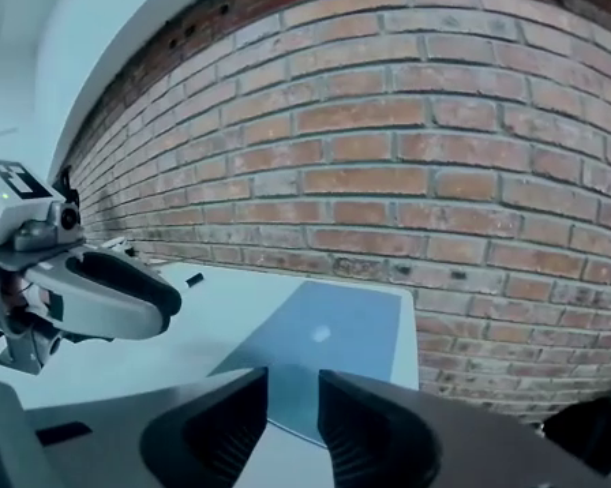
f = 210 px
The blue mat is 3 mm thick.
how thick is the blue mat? The blue mat is 3 mm thick.
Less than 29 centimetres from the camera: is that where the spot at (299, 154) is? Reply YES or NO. NO.
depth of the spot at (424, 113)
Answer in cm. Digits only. 29.8
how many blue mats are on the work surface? just one
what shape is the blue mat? It's rectangular.
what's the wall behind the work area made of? It's a brick wall with pale mortar lines.
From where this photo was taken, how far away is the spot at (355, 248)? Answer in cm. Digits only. 42.3
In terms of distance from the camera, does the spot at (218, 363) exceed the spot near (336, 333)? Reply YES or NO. NO.
